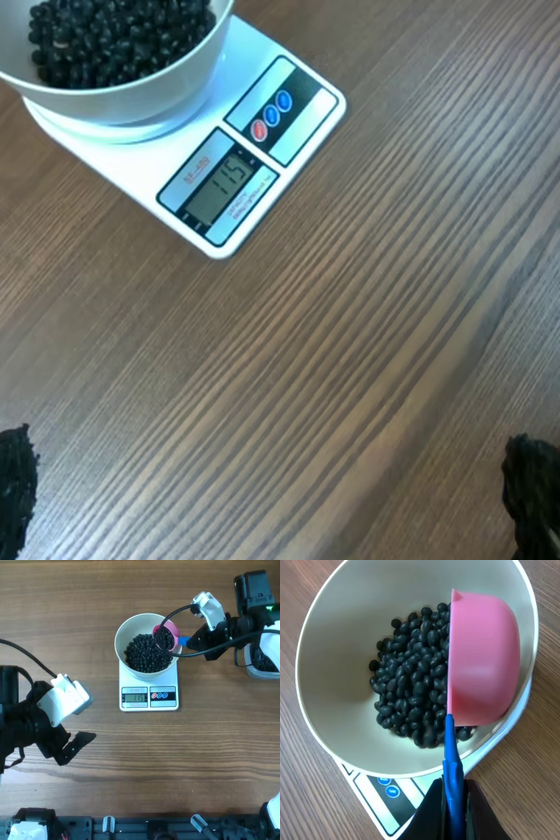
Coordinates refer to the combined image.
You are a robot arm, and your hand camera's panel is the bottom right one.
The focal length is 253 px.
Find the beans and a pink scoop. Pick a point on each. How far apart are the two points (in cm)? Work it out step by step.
Beans: at (410, 673), depth ≈ 19.7 cm
Pink scoop: at (481, 665), depth ≈ 12.0 cm
Gap in the image plane ≈ 4.7 cm
Depth gap = 19.7 - 12.0 = 7.7 cm
Straight-line distance = √(gap in the image plane² + depth gap²) = √(4.7² + 7.7²) = 9.0 cm
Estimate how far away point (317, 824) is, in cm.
27.3
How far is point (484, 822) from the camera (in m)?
0.06
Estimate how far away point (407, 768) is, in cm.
16.4
